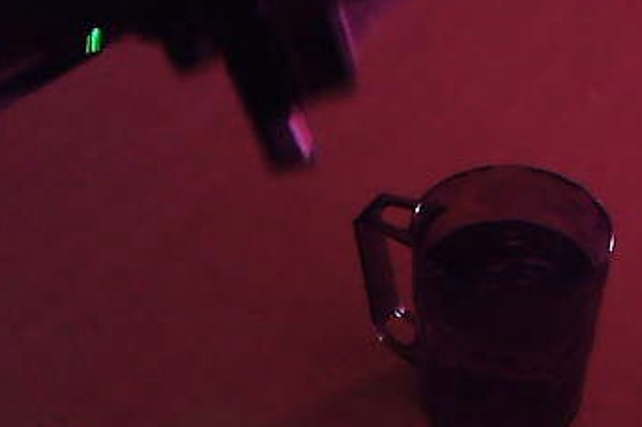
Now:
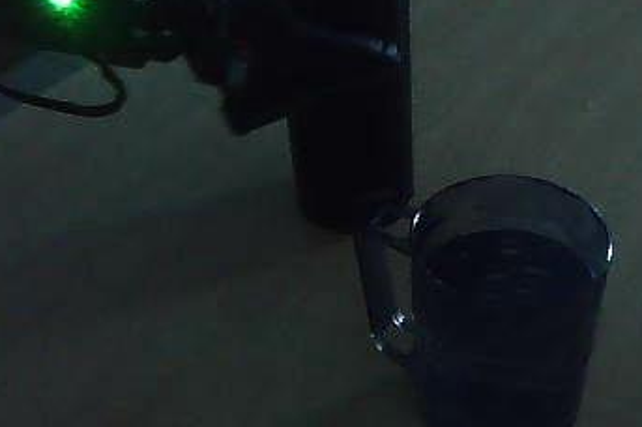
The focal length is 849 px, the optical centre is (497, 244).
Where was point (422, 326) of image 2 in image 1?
[422, 317]
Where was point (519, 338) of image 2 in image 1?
[521, 330]
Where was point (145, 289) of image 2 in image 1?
[145, 281]
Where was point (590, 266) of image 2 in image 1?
[592, 256]
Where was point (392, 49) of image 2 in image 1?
moved
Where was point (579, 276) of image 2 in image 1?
[581, 266]
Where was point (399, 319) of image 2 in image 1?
[400, 310]
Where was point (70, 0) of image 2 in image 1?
moved
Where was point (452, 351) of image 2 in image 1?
[453, 343]
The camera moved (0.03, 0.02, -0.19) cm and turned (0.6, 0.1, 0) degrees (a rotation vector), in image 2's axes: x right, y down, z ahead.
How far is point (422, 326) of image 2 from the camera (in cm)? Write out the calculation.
In image 1: (422, 317)
Lens distortion: small
With the camera's turn undone = (422, 317) rotated by (-0.6, -0.1, 0) degrees = (420, 326)
Disparity in x = 420 − 422 = -2 px, too small to triangulate
Depth ≈ 33.4 cm
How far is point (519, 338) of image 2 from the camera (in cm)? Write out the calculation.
In image 1: (521, 330)
Lens distortion: small
With the camera's turn undone = (521, 330) rotated by (-0.6, -0.1, 0) degrees = (520, 339)
Disparity in x = 520 − 519 = 1 px, too small to triangulate
Depth ≈ 31.2 cm
